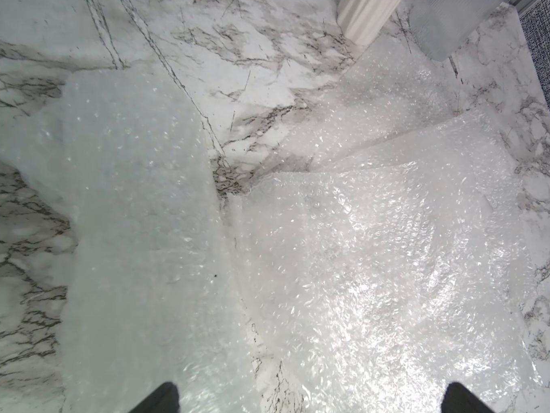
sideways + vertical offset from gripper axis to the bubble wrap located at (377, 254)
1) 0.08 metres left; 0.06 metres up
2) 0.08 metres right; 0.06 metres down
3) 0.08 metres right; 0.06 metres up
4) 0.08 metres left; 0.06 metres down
2)

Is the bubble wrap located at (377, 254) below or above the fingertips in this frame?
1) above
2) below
1)

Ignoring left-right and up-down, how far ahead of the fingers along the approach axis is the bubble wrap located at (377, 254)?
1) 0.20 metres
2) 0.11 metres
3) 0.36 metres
1)

